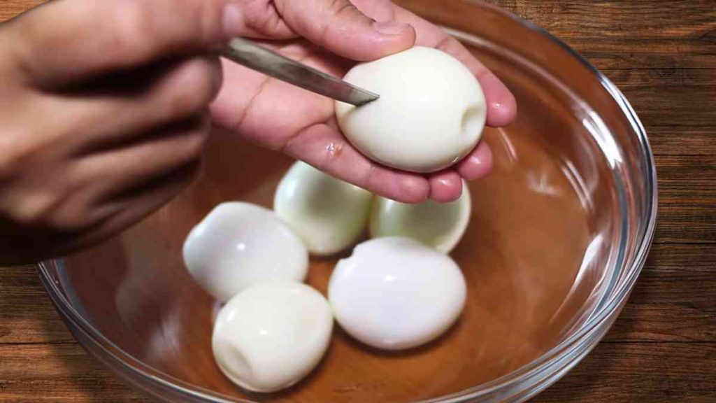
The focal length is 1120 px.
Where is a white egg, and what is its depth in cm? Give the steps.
Pixel: (414, 111)
Opposite edges: (335, 112), (484, 108)
Size in the image = sqrt((484 - 335)**2 + (112 - 108)**2) = 149 px
Real size ~ 5.3 cm
Distance = focal length * real size / size in the image = 1120 * 5.3 / 149 = 39.8 cm
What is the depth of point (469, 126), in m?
0.410
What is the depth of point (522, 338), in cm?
45.2
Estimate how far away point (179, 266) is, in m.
0.481
